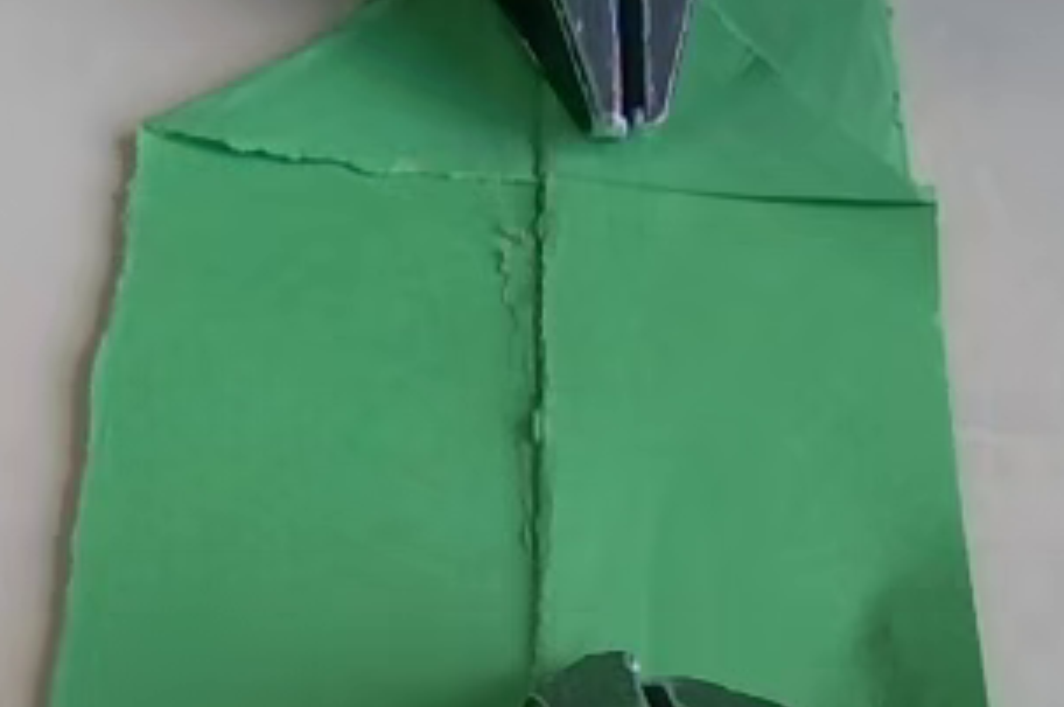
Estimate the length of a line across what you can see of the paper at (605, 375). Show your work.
Physical span: about 7.6 cm
Edges: (94, 434), (939, 337)
Apparent span = sqrt((939 - 94)^2 + (434 - 337)^2) = 851 px
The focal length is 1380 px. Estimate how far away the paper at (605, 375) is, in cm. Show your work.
Distance from the camera = focal length * physical span / apparent span = 1380 * 7.6 / 851 = 12.3 cm
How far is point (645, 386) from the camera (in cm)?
12.3
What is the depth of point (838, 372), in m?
0.126
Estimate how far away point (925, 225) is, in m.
0.134
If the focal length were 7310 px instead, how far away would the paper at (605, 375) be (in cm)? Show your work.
Distance from the camera = focal length * physical span / apparent span = 7310 * 7.6 / 851 = 65.3 cm
